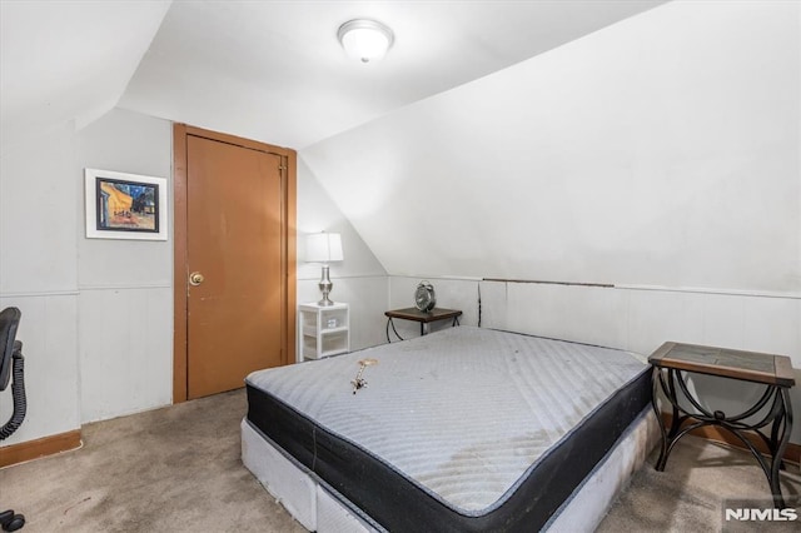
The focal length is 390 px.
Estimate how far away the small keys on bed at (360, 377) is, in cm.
194.0
